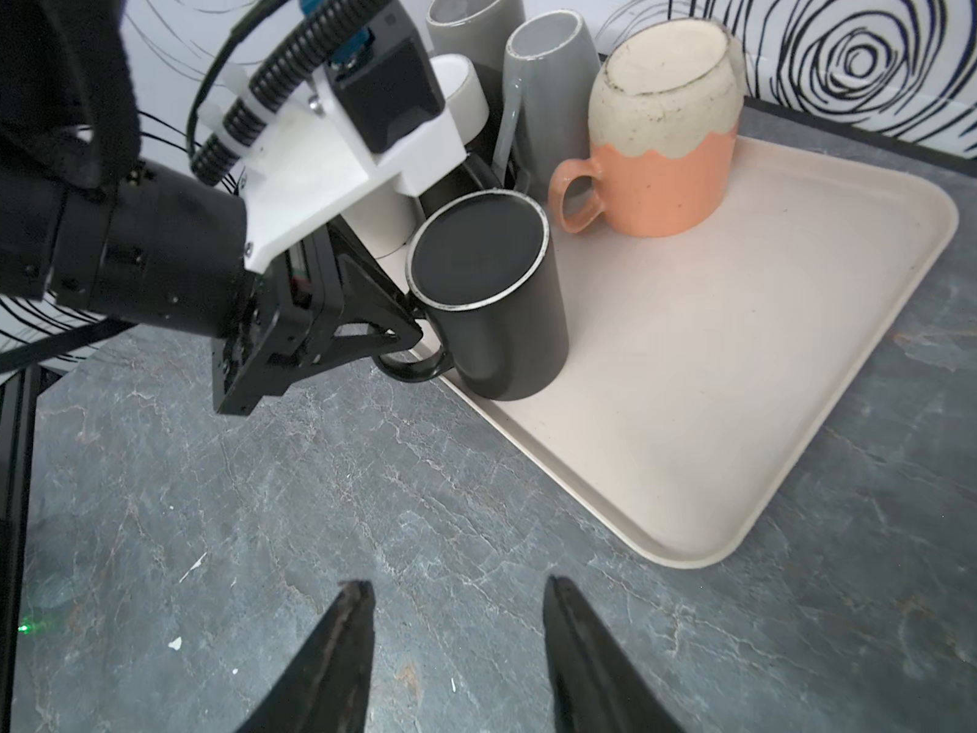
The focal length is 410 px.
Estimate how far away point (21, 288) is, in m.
0.13
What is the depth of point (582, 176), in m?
0.29
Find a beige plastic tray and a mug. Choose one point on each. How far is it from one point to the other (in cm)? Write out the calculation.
Beige plastic tray: at (729, 322), depth ≈ 25.2 cm
Mug: at (672, 80), depth ≈ 22.9 cm
Difference in the image plane ≈ 13.3 cm
Depth difference = 25.2 - 22.9 = 2.3 cm
Total distance = √(difference in the image plane² + depth difference²) = √(13.3² + 2.3²) = 13.5 cm
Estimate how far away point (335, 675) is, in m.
0.07
